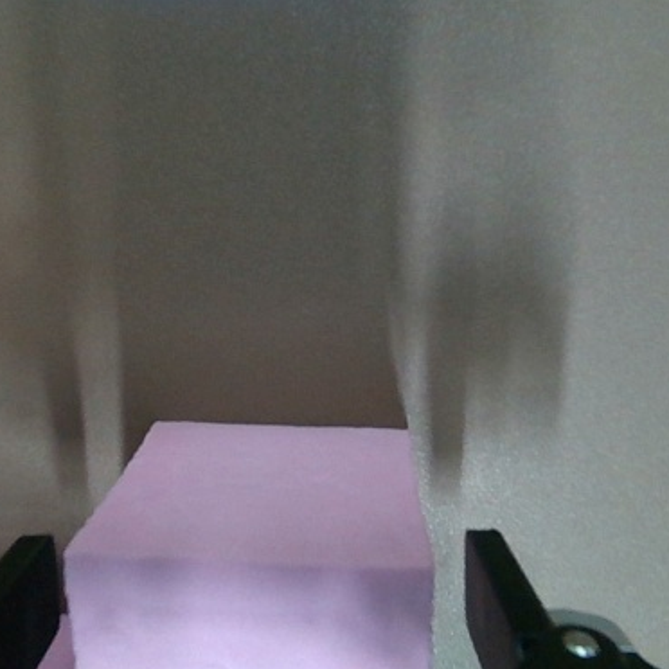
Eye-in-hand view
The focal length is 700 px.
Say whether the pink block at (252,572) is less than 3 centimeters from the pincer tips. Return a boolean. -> false
